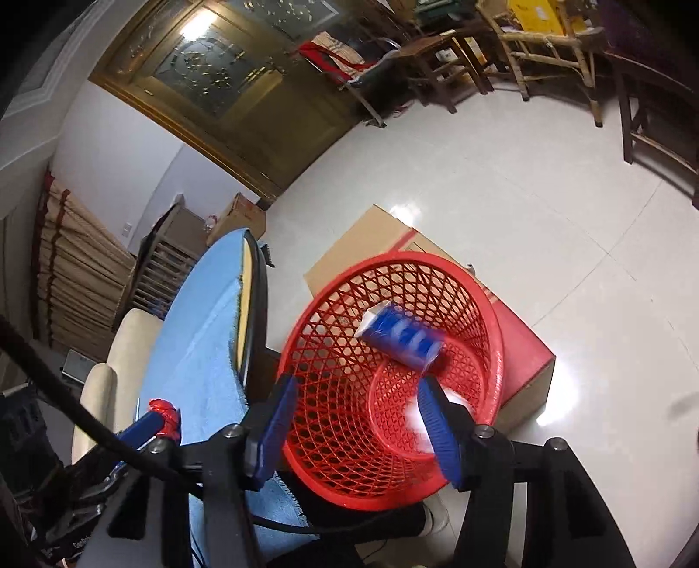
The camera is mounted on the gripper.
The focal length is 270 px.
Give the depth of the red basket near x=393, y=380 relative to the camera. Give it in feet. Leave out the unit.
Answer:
1.2
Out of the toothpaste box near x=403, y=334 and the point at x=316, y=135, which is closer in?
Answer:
toothpaste box near x=403, y=334
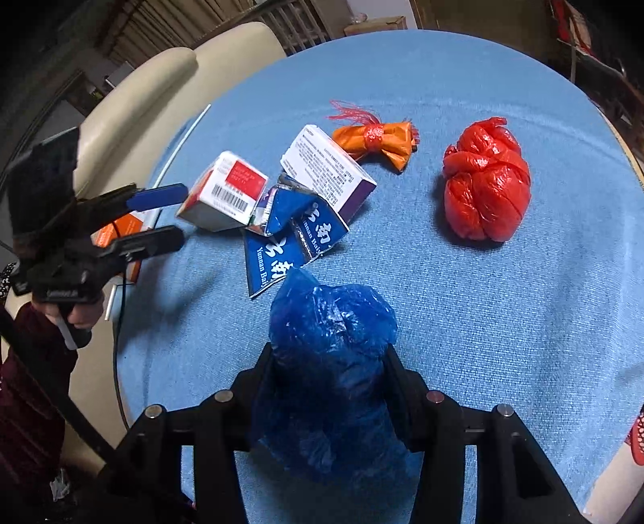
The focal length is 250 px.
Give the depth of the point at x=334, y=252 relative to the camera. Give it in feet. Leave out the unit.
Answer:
0.5
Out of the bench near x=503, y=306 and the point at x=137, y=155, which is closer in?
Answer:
bench near x=503, y=306
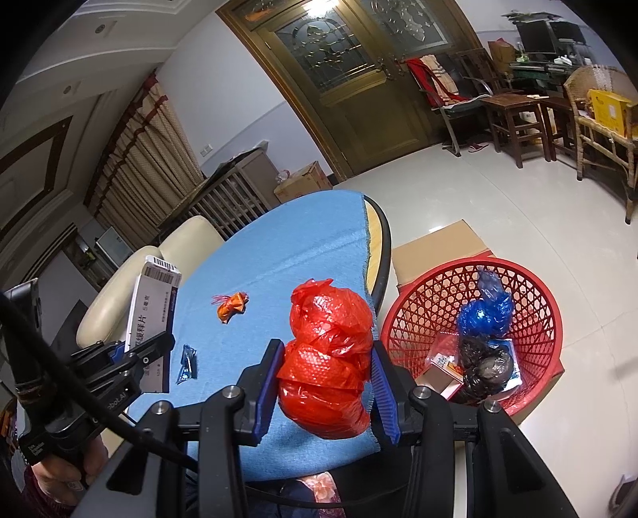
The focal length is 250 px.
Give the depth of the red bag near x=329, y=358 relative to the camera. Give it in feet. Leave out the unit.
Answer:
0.3
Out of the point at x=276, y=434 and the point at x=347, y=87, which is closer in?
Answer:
point at x=276, y=434
